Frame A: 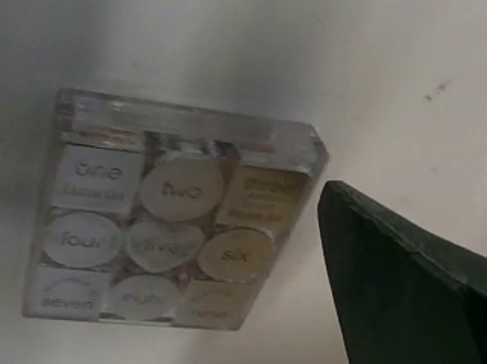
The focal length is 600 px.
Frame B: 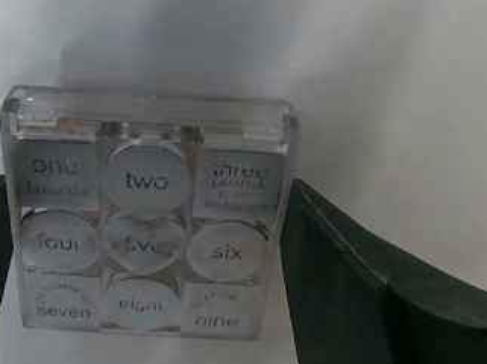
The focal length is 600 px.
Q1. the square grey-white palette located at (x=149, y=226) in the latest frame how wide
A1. I'd say 2.4in.

